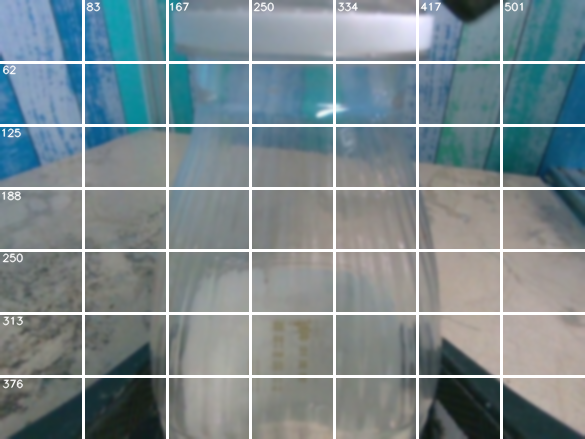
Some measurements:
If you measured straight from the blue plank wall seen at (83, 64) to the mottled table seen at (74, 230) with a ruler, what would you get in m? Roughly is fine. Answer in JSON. {"answer_m": 0.37}
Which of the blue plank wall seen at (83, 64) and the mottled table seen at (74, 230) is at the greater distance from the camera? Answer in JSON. {"answer": "blue plank wall"}
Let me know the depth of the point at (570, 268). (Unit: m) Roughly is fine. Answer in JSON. {"answer_m": 0.32}
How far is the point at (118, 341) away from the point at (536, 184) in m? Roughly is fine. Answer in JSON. {"answer_m": 0.55}
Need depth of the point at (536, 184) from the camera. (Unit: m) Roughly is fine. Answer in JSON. {"answer_m": 0.50}
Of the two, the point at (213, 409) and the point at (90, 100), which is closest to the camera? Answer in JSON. {"answer": "point at (213, 409)"}
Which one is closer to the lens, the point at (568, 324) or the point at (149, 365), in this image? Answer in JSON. {"answer": "point at (149, 365)"}
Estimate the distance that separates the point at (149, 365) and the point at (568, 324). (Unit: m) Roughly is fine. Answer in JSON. {"answer_m": 0.30}
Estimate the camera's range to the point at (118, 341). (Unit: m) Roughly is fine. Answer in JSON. {"answer_m": 0.24}
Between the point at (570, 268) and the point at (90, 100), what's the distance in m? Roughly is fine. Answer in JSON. {"answer_m": 0.71}
